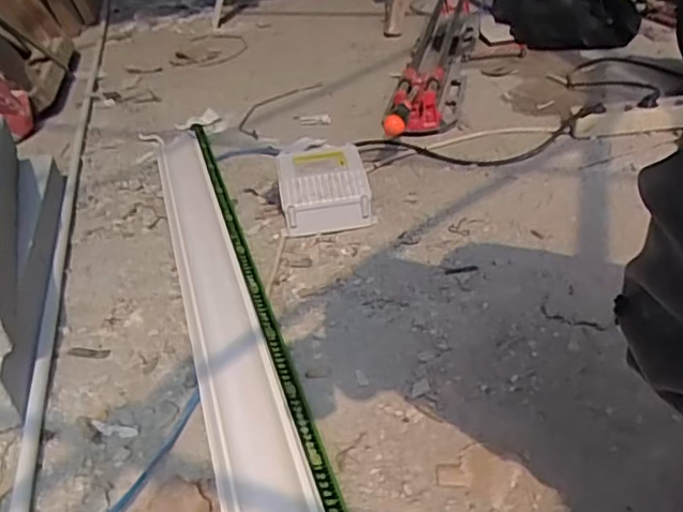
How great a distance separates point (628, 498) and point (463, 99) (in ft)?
3.27

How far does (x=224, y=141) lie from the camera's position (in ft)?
4.46

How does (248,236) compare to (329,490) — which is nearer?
(329,490)

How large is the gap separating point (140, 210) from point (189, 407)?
1.620 ft

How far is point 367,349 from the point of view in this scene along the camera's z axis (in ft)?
2.55

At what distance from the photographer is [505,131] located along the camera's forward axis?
127.2 centimetres

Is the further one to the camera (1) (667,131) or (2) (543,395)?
(1) (667,131)

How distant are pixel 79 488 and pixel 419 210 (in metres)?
0.63

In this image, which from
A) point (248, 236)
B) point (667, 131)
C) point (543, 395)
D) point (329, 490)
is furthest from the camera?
point (667, 131)

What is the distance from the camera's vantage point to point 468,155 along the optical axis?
3.932ft

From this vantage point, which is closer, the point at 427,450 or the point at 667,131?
the point at 427,450

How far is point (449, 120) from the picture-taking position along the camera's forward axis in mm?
1304

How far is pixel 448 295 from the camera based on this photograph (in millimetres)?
852

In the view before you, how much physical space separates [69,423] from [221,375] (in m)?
0.18

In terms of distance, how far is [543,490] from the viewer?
595 mm

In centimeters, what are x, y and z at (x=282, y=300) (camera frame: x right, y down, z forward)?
(-7.9, 6.0, 87.4)

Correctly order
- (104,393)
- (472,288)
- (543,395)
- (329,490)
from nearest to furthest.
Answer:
(329,490)
(543,395)
(104,393)
(472,288)

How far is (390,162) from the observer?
119.5 cm

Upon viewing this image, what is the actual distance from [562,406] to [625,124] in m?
0.71

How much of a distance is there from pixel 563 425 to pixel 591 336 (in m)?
0.15

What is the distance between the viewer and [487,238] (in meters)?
0.96

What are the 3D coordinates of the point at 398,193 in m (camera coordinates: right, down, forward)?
(0.094, -0.103, 1.087)

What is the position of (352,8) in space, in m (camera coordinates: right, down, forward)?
(0.035, -0.797, 2.132)
